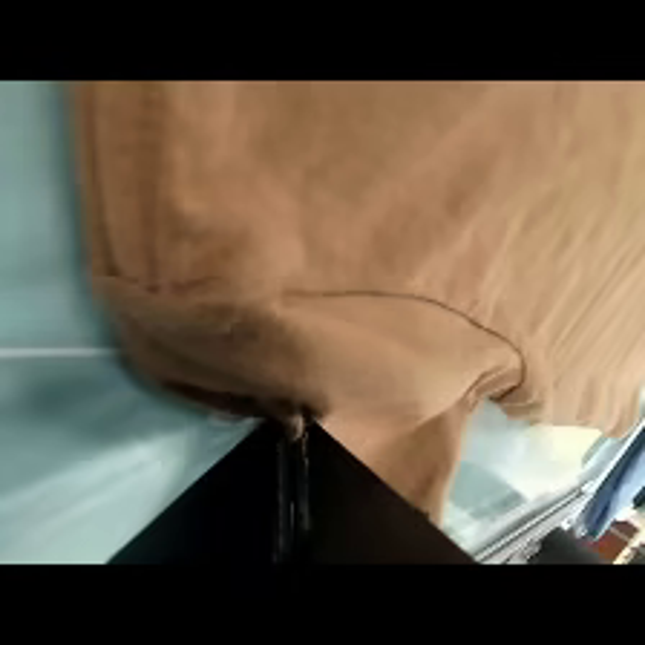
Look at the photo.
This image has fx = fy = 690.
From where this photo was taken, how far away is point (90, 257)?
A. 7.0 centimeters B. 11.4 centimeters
B
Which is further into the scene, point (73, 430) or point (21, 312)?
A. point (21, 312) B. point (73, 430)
B
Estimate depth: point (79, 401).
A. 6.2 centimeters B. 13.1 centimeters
B
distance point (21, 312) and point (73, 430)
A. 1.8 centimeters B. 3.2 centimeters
B
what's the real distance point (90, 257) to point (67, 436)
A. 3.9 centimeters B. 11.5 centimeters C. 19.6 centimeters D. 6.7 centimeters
A
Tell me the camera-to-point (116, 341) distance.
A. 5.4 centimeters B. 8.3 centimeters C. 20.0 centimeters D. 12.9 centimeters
D
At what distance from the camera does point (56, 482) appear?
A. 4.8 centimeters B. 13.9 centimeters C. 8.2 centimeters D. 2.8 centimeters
B
